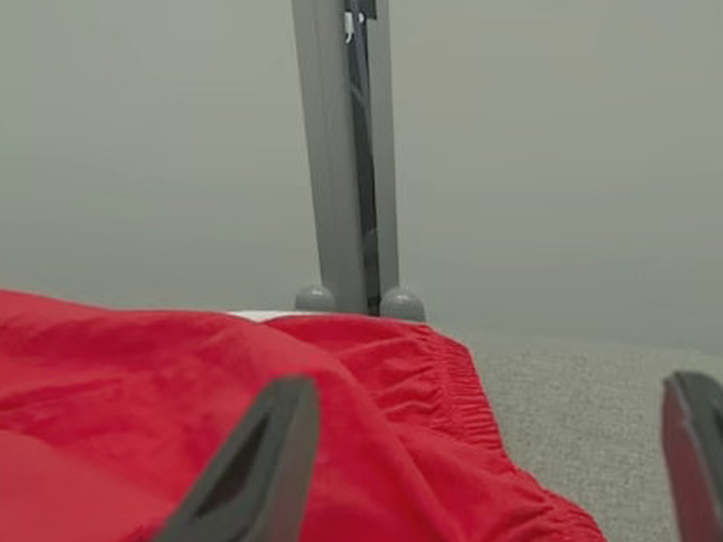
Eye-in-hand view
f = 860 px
what's the real distance the spot at (276, 216) to the spot at (185, 267)
10.7 cm
For this image, determine the depth of the spot at (108, 272).
82.0 cm
The spot at (594, 107) vs the spot at (185, 267), which is nearer the lens?
the spot at (594, 107)
In this picture, how far from the camera is the spot at (276, 216)?
73.7 cm
Please tell me the depth of the spot at (189, 16) as seen from the camera.
68.7 cm
How far is the spot at (535, 194) from me, looking through this camera?
65.8 cm
Let me know the depth of the spot at (683, 466).
8.9 cm
